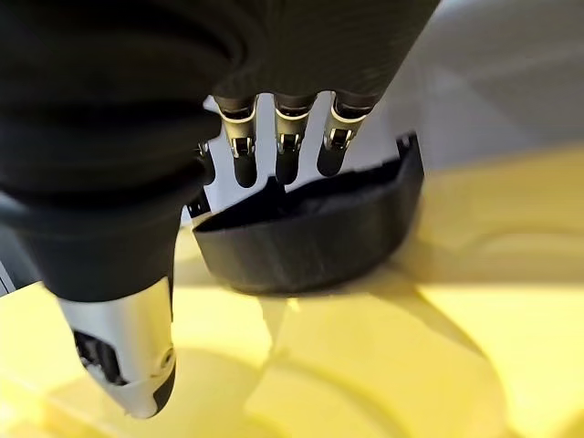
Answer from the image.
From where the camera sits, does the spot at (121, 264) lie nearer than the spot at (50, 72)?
No
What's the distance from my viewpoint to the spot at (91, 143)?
About 51 mm
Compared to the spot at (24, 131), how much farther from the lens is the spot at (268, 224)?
About 138 mm
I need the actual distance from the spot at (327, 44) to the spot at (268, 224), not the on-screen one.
About 123 mm
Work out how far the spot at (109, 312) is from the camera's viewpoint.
About 81 mm
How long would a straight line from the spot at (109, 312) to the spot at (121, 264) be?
About 18 mm
